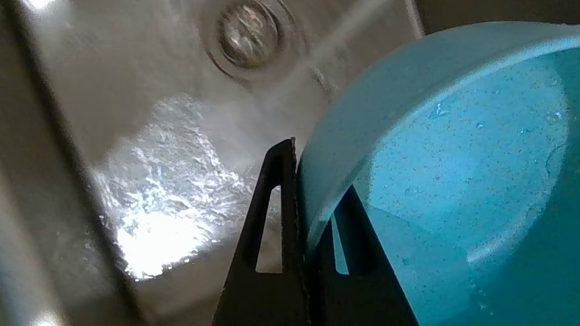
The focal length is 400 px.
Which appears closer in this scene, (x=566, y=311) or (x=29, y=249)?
(x=566, y=311)

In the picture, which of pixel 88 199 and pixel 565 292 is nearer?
pixel 565 292

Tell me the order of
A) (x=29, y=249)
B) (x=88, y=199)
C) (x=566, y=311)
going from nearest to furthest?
1. (x=566, y=311)
2. (x=29, y=249)
3. (x=88, y=199)

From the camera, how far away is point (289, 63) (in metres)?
0.510

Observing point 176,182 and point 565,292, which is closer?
point 565,292

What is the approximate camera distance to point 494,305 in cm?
15.4

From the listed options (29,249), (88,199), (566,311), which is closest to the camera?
(566,311)

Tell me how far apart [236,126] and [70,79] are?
19.0 cm

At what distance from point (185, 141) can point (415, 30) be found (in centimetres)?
35.9

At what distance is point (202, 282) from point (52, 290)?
252mm

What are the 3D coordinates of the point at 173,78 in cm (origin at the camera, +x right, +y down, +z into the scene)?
(-13.5, -9.8, 44.9)

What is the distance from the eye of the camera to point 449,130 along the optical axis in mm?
146

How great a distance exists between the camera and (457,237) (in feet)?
0.544

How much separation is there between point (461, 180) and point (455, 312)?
0.170 ft

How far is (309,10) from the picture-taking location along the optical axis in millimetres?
524

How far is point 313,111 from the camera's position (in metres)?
0.523

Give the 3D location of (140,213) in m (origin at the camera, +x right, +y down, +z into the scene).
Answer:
(-0.167, 0.056, 0.427)

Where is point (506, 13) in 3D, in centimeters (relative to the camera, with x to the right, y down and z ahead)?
(23.9, -16.6, 45.5)

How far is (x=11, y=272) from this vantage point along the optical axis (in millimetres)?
198

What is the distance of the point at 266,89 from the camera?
0.496 metres

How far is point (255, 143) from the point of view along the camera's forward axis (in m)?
0.488

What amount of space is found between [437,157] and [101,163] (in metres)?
0.368

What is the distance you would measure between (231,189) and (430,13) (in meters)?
0.351
